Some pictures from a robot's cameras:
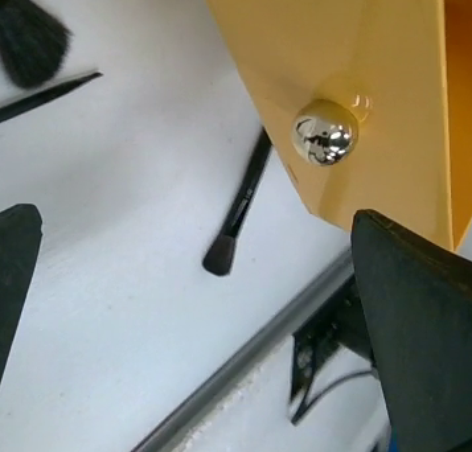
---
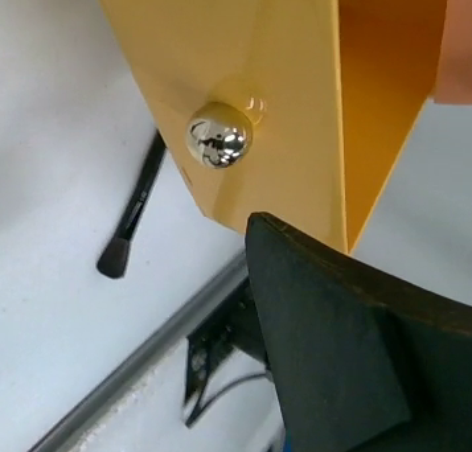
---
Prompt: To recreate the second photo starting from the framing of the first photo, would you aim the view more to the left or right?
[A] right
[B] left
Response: [A] right

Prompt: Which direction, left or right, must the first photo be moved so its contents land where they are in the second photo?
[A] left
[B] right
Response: [A] left

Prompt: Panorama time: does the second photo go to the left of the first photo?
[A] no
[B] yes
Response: [A] no

